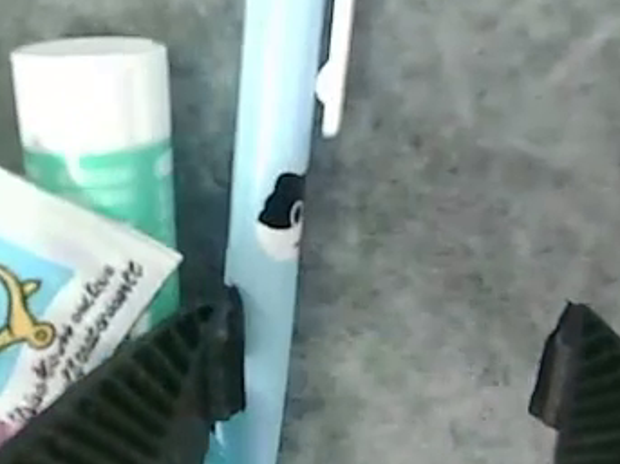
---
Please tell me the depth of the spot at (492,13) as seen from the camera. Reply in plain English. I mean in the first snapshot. Estimated at 11.6 cm.
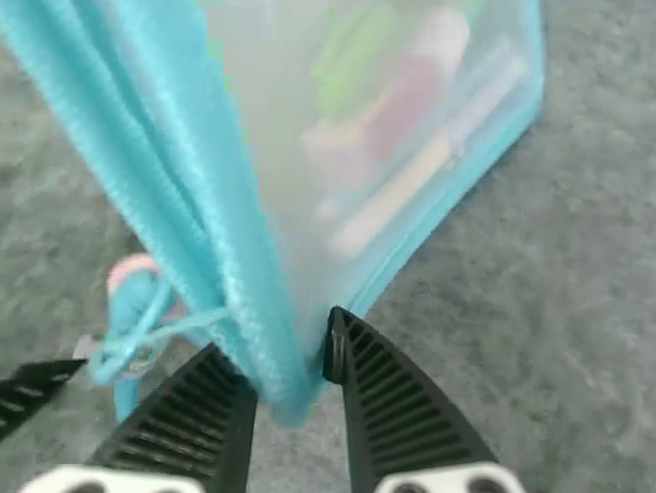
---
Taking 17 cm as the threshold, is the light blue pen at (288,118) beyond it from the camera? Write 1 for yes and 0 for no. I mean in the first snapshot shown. 0
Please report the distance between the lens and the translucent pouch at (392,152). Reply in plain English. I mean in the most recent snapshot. Approximately 17.9 cm.
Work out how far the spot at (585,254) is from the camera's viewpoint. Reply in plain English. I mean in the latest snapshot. 22.0 cm from the camera.
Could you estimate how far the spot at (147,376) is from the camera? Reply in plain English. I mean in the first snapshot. The spot at (147,376) sits about 10.8 cm away.
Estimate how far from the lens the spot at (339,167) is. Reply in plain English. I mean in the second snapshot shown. Somewhere near 16.9 cm.
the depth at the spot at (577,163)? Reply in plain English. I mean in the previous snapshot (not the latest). The spot at (577,163) sits about 12.4 cm away.
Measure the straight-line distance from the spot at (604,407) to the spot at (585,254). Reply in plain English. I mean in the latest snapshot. Roughly 6.7 cm.
